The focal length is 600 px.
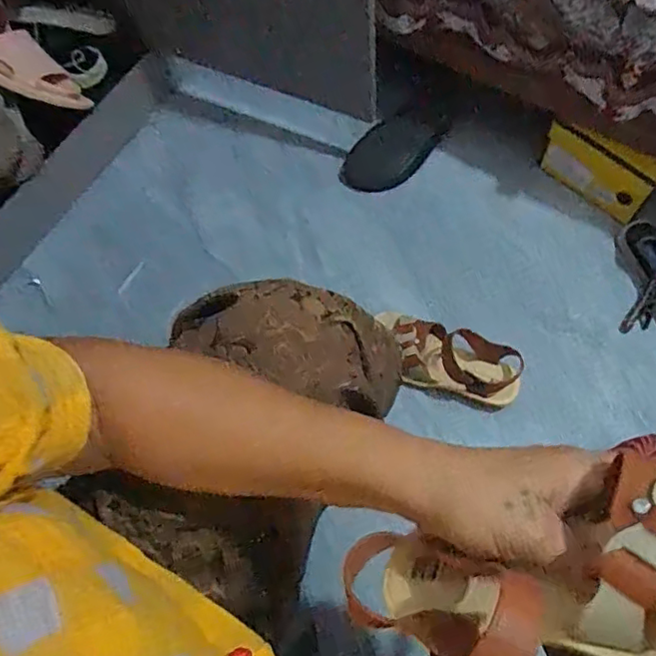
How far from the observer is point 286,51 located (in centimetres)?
88.2

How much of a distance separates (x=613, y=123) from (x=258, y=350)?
0.669m

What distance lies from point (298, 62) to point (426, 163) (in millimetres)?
238

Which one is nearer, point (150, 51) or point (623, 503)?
point (623, 503)

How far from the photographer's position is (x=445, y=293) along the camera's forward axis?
0.948 metres

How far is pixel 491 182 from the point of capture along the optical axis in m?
0.944

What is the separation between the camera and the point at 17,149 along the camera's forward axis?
2.832 feet

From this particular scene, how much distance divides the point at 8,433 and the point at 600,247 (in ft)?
2.825

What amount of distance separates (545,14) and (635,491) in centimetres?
69.8

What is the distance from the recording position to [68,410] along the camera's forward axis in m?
0.308

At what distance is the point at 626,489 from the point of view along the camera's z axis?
0.237 meters

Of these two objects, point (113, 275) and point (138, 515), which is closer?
point (138, 515)

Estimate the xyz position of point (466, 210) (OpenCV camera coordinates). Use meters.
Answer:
(0.228, -0.190, 0.955)

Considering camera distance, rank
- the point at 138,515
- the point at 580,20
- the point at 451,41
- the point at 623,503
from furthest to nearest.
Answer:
the point at 451,41 > the point at 580,20 > the point at 138,515 > the point at 623,503

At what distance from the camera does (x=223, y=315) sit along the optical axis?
39.3 centimetres

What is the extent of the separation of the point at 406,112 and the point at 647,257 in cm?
43.2

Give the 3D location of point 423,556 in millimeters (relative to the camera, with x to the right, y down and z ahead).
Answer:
(54, 127, 319)

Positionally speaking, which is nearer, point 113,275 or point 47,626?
point 47,626

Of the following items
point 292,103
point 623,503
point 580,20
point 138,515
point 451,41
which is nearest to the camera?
point 623,503

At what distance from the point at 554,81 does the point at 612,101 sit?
90mm

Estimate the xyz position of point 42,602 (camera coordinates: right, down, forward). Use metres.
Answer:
(-0.112, 0.110, 0.249)

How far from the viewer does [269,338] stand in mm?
380

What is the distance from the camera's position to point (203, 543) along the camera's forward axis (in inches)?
16.02
